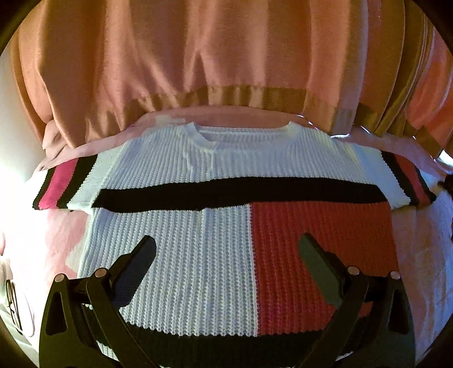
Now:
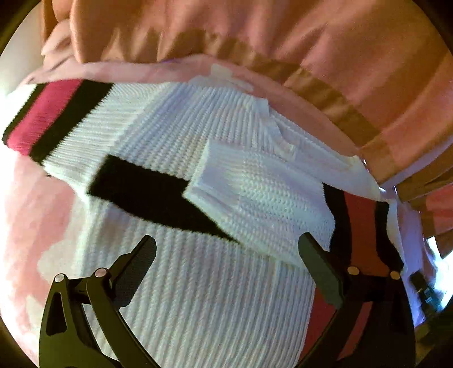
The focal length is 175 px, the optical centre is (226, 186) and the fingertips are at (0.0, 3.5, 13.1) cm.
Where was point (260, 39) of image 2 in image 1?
[169, 85]
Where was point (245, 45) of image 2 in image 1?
[164, 93]
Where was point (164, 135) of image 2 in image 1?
[129, 170]
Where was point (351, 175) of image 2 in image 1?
[288, 140]
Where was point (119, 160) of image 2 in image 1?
[107, 189]
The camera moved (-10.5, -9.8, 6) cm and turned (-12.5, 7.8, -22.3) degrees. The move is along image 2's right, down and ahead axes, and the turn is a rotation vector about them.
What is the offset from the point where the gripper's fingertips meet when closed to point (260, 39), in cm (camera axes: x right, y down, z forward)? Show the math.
In image 1: (169, 85)
Lens distortion: too large to triangulate
Depth ≈ 18.9 cm
Right of the camera ≈ 5.1 cm
Down from the camera ≈ -21.9 cm
Offset = (right, down, depth) - fingertips = (5.1, -21.9, 18.9) - (0.0, 3.5, 13.1) = (5.1, -25.4, 5.8) cm
Between the fingers? no
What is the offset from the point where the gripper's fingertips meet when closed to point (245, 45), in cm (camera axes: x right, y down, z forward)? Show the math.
In image 1: (164, 93)
Lens distortion: too large to triangulate
Depth ≈ 20.7 cm
Right of the camera ≈ 3.0 cm
Down from the camera ≈ -22.1 cm
Offset = (right, down, depth) - fingertips = (3.0, -22.1, 20.7) - (0.0, 3.5, 13.1) = (3.0, -25.6, 7.6) cm
Between the fingers? no
